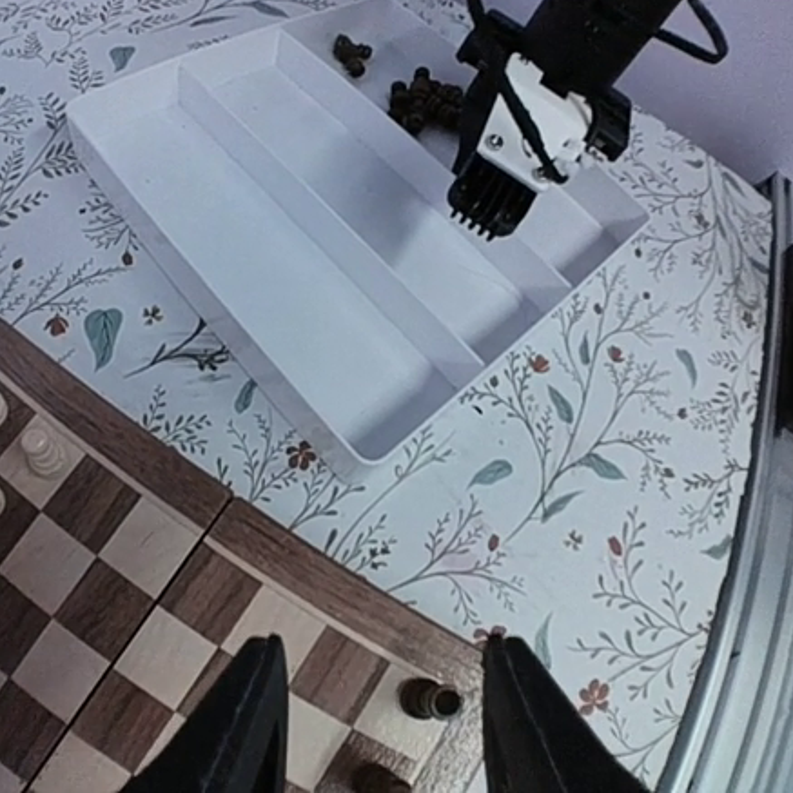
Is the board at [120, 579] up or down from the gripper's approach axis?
Down
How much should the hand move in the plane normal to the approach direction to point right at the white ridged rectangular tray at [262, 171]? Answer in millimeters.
Left 70 millimeters, up 33 millimeters
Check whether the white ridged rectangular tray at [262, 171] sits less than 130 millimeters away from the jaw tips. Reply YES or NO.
NO
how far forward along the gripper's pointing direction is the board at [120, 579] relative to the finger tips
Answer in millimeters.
Approx. 89 millimeters
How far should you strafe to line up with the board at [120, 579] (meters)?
Left 0.101 meters
